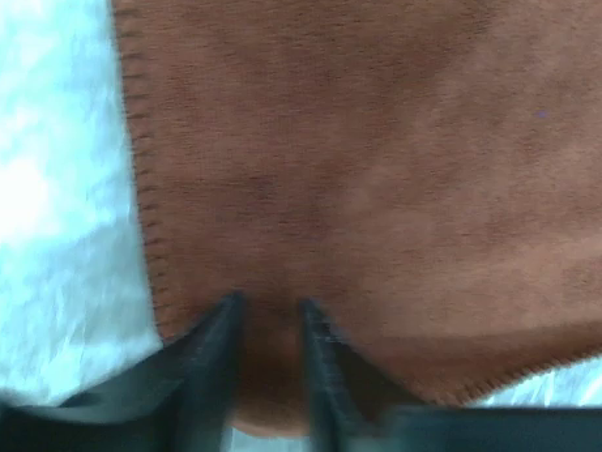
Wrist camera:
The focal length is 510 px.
How far are the cloth at [393, 126] and the point at [289, 195] from each other? Round it.
3 cm
How far is the cloth at [393, 126] from me, looking through this camera? Round it.
14 cm
Find the depth of the point at [276, 18]. Round it.
13 cm
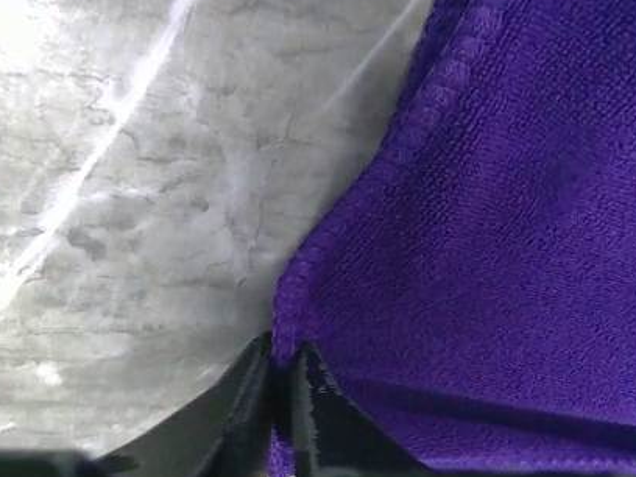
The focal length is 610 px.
How far are the deep purple plush rectangular towel at [590, 181] and the point at [52, 254] from each other? Round it.
11 cm
How far is the point at [256, 236] from me, looking through this camera? Round it.
13 cm
Find the depth of the deep purple plush rectangular towel at [590, 181]. Round it.
13 cm
